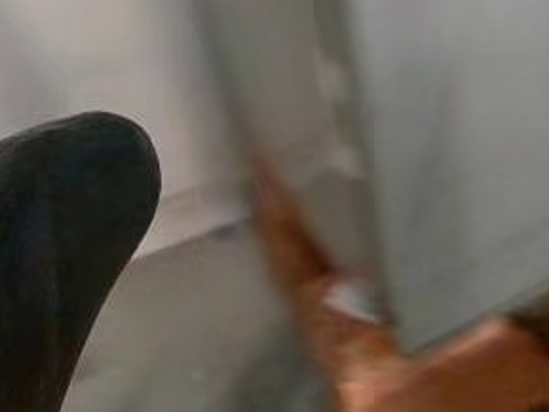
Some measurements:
Operator: Of point (481, 344) and point (75, 171), which has the smaller depth? Tell me briefly.
Robot: That would be point (75, 171).
Operator: what depth is point (392, 278) at
[mm] A rough figure will do. Tell me briefly.
Robot: The depth is 670 millimetres.
Operator: I want to know how far point (23, 2) is from the camera. [mm] A rough figure will do. Tell me briefly.
Robot: Roughly 925 millimetres.
Operator: Point (114, 181) or point (373, 128), which one's closer? Tell me briefly.
Robot: Point (114, 181) is closest.
Operator: Estimate how far from the lens point (437, 78) is. [mm] A rough figure will do. Tell me briefly.
Robot: That's 540 millimetres.
